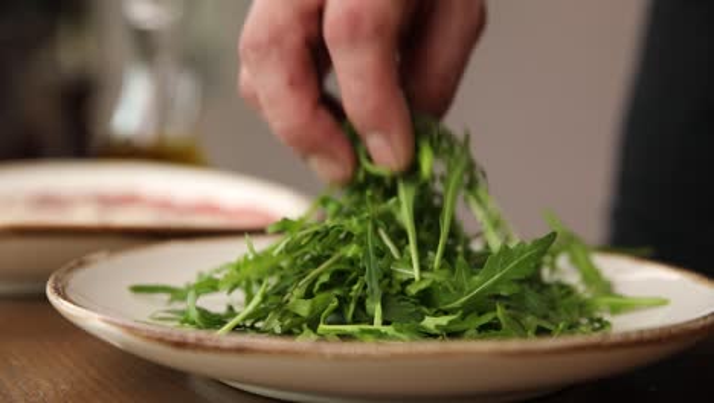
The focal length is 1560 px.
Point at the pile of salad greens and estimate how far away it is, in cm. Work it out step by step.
Position in the image: (406, 263)
Opposite edges: (131, 290), (662, 299)
Span in the image = sqrt((662 - 131)^2 + (299 - 290)^2) = 531 px
True span ≈ 21.0 cm
Depth = focal length * true span / span in the image = 1560 * 21.0 / 531 = 61.7 cm
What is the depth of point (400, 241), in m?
0.634
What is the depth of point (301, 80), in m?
0.672
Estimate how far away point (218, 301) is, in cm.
67.1
